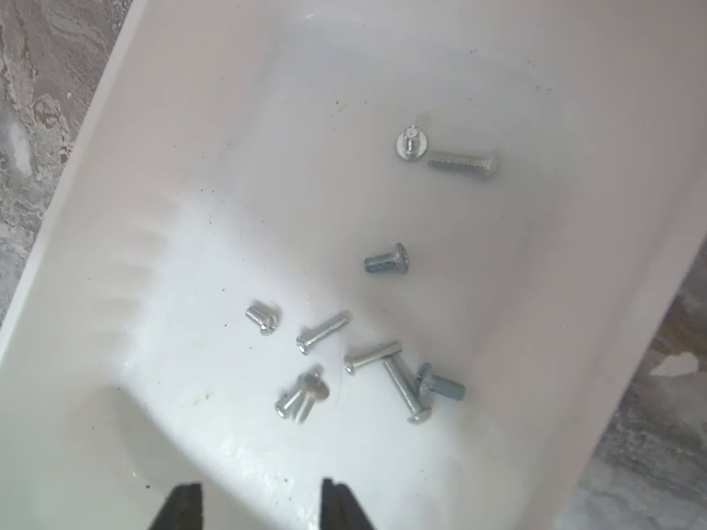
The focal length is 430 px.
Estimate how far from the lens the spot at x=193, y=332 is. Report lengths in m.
Estimated at 0.182 m.
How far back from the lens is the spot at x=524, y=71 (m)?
I'd say 0.173 m.
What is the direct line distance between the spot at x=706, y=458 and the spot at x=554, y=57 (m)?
roughly 0.133 m
